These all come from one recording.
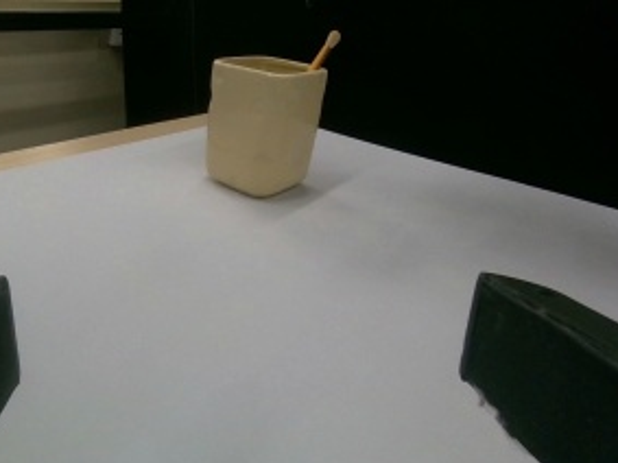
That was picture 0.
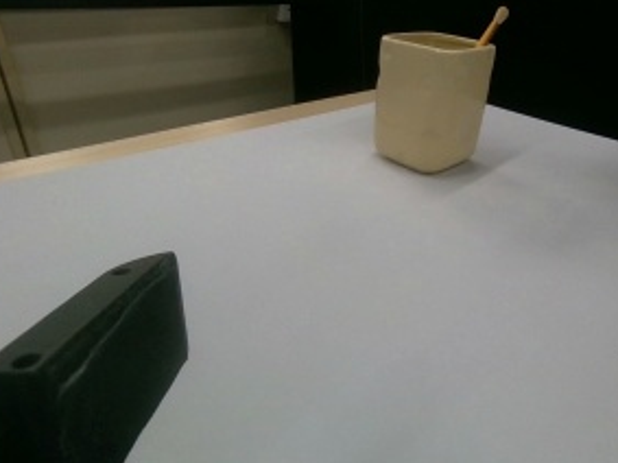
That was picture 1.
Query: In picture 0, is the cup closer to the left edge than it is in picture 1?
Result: yes
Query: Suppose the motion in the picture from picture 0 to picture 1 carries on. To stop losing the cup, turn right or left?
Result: right
